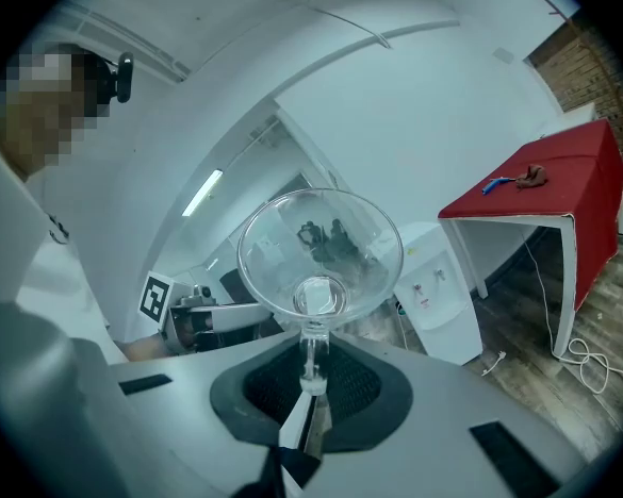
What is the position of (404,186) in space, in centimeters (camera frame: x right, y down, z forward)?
(57.5, -38.9, 88.3)

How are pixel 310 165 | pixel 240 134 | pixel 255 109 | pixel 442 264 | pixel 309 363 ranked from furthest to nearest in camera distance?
pixel 310 165 → pixel 240 134 → pixel 255 109 → pixel 442 264 → pixel 309 363

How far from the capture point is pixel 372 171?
910 mm

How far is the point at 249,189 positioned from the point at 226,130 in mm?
2069

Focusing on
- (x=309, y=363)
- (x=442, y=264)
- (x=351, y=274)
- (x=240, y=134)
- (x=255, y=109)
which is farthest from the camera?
(x=240, y=134)

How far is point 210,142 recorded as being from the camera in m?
1.025

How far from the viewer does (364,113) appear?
85.0 cm

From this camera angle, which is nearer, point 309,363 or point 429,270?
point 309,363

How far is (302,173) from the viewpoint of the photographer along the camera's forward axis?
280.5cm

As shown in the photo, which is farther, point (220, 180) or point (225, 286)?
point (220, 180)

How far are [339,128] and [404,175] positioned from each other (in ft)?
1.694

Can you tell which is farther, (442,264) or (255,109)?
(255,109)

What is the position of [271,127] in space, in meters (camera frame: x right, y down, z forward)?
(-0.663, -1.991, 2.226)

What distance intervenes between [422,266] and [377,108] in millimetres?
1048

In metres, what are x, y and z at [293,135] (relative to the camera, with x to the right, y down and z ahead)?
(-0.339, -2.103, 2.620)

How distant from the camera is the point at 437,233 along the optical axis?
0.509m

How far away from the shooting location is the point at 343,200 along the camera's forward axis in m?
0.110

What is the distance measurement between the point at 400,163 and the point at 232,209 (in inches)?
123.11

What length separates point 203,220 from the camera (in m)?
3.220

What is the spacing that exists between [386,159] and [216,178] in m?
2.559

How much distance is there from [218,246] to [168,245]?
1295 mm

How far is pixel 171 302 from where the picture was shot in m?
0.161

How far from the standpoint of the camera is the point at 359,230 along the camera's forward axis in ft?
0.360
